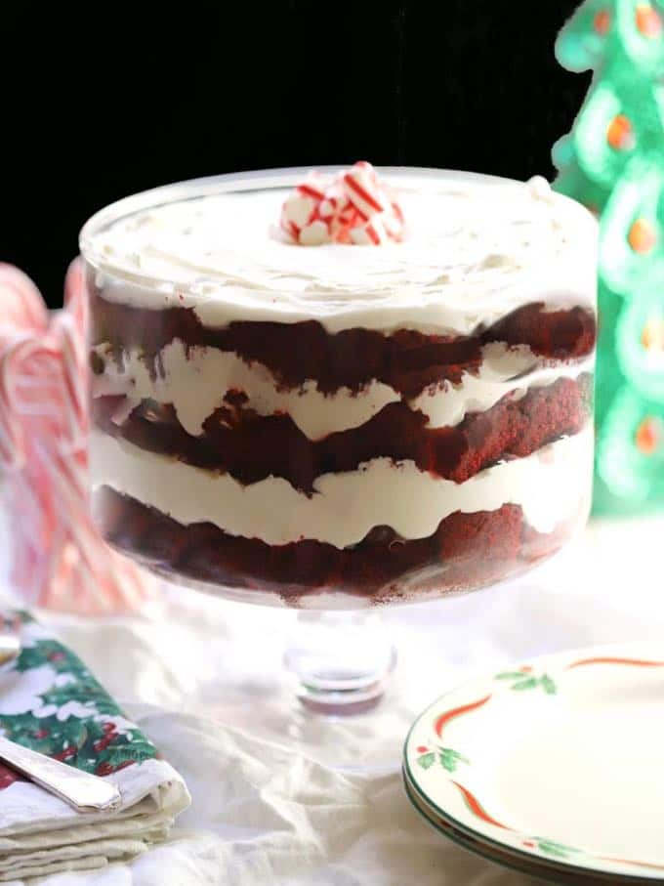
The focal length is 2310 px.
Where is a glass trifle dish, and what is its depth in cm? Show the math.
Location: (343, 382)
Opposite edges: (93, 394), (589, 370)
Apparent size = √((589 − 93)² + (394 − 370)²) = 497 px
Actual size ≈ 18.4 cm
Distance = focal length × actual size / apparent size = 2310 × 18.4 / 497 = 85.5 cm
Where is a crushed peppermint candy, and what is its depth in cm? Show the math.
Location: (342, 210)
Opposite edges: (281, 211), (400, 209)
Apparent size = √((400 − 281)² + (211 − 209)²) = 119 px
Actual size ≈ 4.6 cm
Distance = focal length × actual size / apparent size = 2310 × 4.6 / 119 = 89.3 cm
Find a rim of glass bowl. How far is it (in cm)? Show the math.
Location: (234, 188)
Opposite edges: (82, 227), (559, 195)
Apparent size = √((559 − 82)² + (227 − 195)²) = 478 px
Actual size ≈ 20.0 cm
Distance = focal length × actual size / apparent size = 2310 × 20.0 / 478 = 96.7 cm
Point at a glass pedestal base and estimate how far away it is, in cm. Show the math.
Location: (340, 660)
Opposite edges: (310, 612), (370, 709)
Apparent size = √((370 − 310)² + (709 − 612)²) = 114 px
Actual size ≈ 4.8 cm
Distance = focal length × actual size / apparent size = 2310 × 4.8 / 114 = 97.3 cm
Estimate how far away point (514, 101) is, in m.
1.048
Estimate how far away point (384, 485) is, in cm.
84.1
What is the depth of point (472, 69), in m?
1.052
